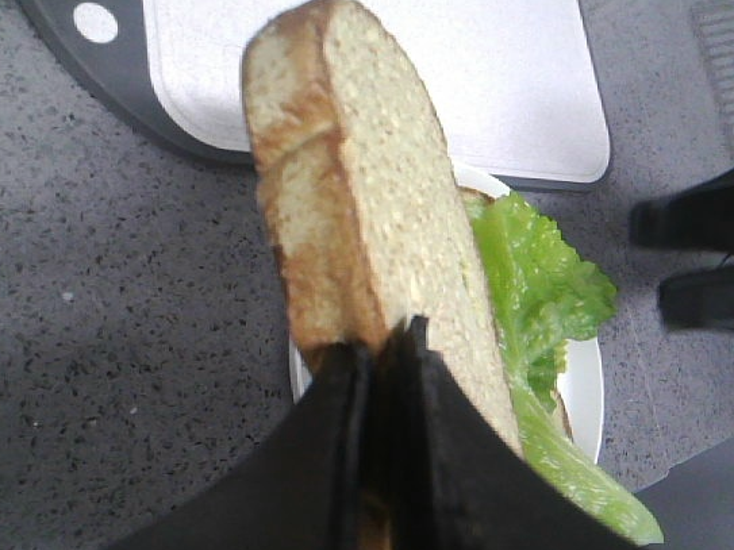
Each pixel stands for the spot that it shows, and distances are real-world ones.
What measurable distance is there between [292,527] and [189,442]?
18.2cm

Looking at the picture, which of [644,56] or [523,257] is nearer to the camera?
[523,257]

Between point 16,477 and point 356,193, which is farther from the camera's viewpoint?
point 16,477

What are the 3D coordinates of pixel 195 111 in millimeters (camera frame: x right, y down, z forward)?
(-67, -64, 259)

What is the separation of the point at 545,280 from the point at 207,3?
190 millimetres

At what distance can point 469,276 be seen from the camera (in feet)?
0.575

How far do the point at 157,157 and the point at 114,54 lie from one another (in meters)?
0.039

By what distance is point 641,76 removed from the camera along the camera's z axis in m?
0.498

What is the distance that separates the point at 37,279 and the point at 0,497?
0.066 meters

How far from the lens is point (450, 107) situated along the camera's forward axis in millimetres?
350

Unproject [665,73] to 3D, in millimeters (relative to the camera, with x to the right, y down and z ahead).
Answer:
(241, -163, 525)

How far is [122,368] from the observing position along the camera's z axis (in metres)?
0.228

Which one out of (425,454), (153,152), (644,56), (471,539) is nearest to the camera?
(471,539)

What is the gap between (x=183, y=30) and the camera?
0.263 m

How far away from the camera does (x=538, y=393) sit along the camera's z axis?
0.957 ft

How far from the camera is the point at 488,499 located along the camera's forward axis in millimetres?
72

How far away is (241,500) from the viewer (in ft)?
0.233

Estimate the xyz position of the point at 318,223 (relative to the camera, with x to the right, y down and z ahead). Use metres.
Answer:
(-0.009, -0.009, 0.121)

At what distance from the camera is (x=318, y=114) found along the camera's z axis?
4.86 inches

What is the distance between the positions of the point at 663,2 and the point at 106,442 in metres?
0.554

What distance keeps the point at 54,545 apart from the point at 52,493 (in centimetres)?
1.5

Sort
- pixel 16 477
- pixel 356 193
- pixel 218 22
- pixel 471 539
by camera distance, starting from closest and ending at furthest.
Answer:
1. pixel 471 539
2. pixel 356 193
3. pixel 16 477
4. pixel 218 22

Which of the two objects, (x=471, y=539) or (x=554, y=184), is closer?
(x=471, y=539)
